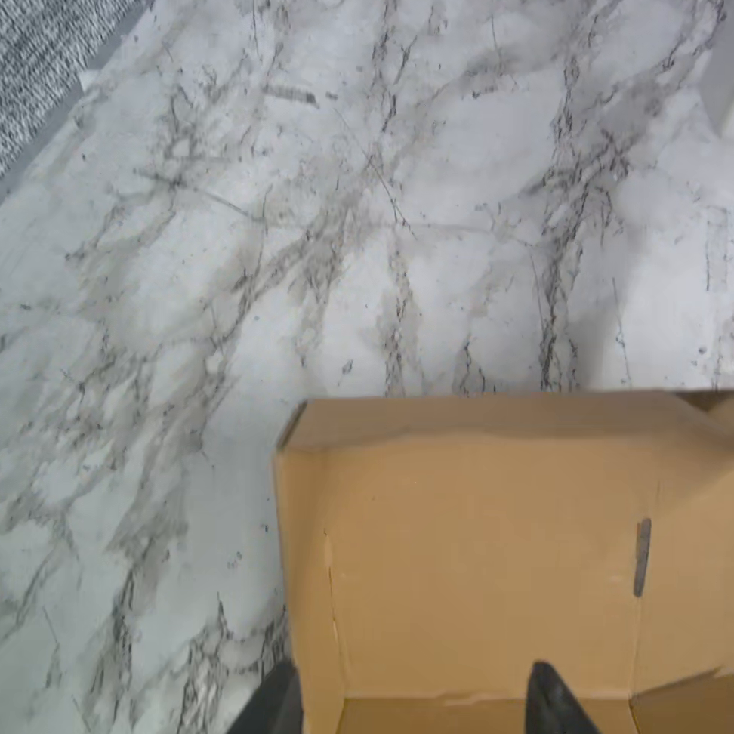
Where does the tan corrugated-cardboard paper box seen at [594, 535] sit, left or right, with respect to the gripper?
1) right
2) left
1)
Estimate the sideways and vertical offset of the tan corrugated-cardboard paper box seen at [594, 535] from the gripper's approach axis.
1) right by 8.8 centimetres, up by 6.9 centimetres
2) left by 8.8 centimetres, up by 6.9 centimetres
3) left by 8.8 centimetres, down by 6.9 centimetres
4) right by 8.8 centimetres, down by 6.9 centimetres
4)
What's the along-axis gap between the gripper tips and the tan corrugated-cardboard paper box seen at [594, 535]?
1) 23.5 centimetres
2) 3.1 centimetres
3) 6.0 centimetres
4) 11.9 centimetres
4)
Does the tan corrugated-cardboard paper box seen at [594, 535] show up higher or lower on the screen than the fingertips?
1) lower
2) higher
2)
